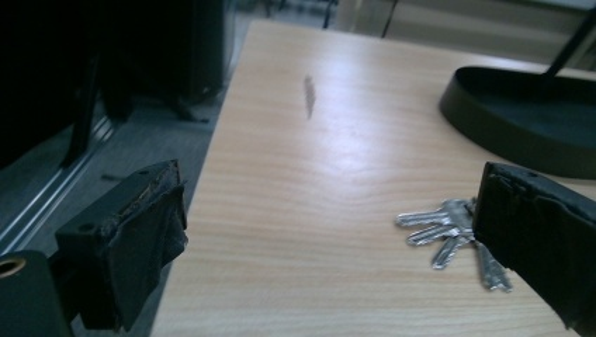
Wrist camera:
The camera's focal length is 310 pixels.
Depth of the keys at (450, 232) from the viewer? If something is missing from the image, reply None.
about 172 mm
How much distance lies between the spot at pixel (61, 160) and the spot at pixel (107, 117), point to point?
about 257 mm
